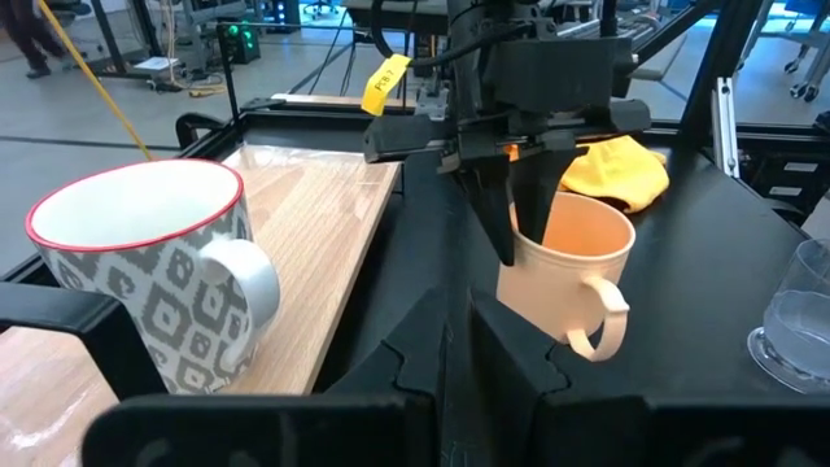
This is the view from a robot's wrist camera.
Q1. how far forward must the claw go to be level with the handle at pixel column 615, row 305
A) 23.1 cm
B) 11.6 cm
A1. B) 11.6 cm

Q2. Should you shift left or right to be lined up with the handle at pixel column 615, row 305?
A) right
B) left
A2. A) right

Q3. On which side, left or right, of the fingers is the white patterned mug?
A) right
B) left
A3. B) left

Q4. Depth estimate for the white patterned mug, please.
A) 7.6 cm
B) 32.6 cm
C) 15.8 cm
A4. C) 15.8 cm

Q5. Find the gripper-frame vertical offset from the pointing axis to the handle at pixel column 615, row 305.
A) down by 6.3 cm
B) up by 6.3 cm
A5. A) down by 6.3 cm

